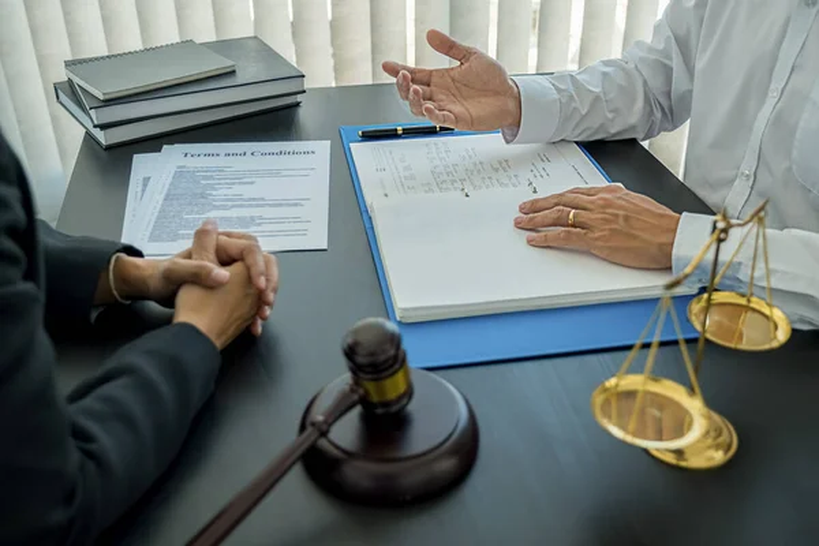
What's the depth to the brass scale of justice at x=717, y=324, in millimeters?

1124 mm

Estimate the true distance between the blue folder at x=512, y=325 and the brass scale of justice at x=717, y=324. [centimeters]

19.8 cm

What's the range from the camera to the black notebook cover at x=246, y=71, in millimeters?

1674 mm

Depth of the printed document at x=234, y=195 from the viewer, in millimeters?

1451 mm

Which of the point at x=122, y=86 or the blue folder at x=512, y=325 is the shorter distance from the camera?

the blue folder at x=512, y=325

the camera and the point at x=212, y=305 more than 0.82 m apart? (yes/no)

yes

